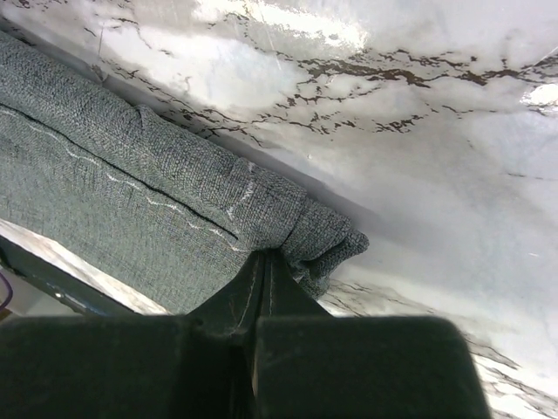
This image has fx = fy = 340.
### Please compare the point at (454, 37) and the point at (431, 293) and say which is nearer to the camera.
The point at (454, 37).

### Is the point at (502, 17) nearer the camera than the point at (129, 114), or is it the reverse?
The point at (502, 17).

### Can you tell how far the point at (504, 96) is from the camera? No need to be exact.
8 cm.

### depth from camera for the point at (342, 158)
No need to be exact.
11 cm.

